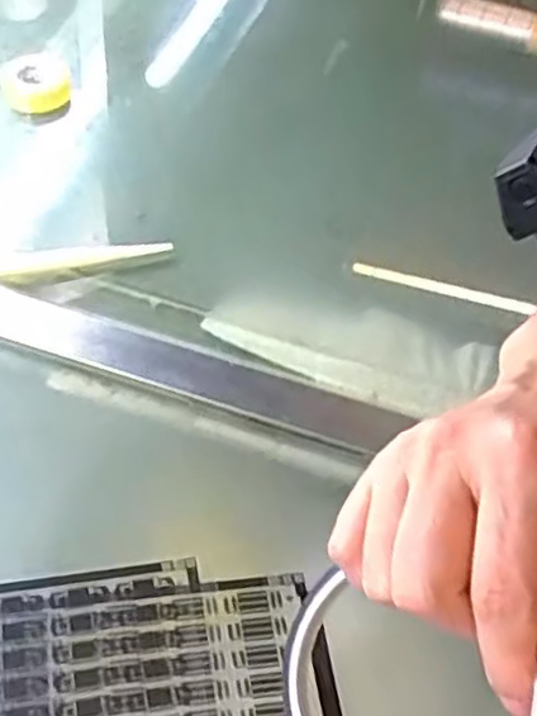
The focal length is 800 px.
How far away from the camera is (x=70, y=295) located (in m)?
0.449

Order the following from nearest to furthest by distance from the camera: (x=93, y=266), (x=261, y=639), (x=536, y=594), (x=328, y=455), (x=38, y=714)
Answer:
(x=536, y=594) < (x=38, y=714) < (x=261, y=639) < (x=328, y=455) < (x=93, y=266)

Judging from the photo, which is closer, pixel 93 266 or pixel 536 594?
pixel 536 594

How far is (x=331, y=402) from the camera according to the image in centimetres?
41.2

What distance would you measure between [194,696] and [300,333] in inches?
8.39

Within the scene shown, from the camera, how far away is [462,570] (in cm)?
21.9

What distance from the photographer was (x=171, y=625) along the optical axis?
32.3 centimetres

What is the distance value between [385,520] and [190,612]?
0.408 ft

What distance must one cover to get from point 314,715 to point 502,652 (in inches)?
2.78

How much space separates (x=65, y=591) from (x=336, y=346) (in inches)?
8.01

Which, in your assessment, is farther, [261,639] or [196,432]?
[196,432]

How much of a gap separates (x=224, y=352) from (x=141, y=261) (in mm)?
85

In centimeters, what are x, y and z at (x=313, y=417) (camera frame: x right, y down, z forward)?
(2.2, 3.1, 40.4)

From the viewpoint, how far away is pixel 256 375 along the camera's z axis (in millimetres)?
422

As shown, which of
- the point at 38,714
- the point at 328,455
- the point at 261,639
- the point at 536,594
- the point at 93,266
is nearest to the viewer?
the point at 536,594

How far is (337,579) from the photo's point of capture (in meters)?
0.263

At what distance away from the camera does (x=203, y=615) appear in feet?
1.074

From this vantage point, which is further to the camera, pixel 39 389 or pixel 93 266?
pixel 93 266

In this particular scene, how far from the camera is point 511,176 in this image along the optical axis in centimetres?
32.2

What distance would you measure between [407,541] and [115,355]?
0.759ft

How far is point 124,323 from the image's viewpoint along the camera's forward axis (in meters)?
0.438

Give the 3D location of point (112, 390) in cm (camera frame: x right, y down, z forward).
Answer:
(-8.1, 1.7, 40.9)

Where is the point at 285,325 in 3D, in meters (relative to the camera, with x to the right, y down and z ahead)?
(0.009, -0.017, 0.454)
